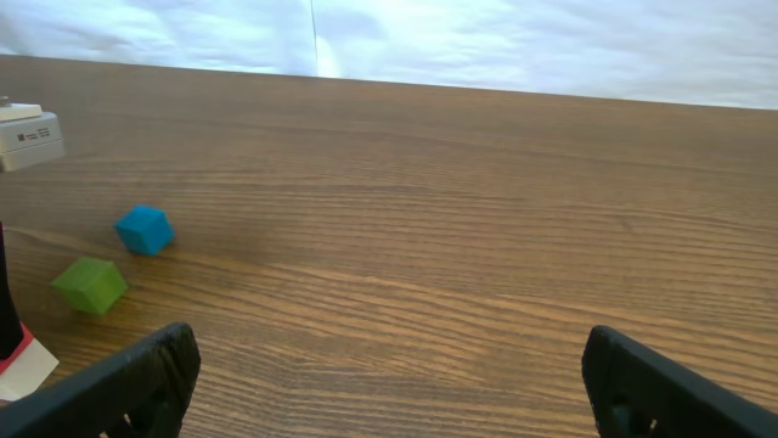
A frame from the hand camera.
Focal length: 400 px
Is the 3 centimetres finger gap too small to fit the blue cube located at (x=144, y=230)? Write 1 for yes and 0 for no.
1
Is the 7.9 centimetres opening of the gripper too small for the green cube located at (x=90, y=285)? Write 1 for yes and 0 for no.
0
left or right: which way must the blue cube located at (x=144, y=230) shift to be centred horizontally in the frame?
right
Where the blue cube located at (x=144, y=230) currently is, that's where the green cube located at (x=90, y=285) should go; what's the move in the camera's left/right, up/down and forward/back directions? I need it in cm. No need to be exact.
right: 1, up: 4, forward: 4
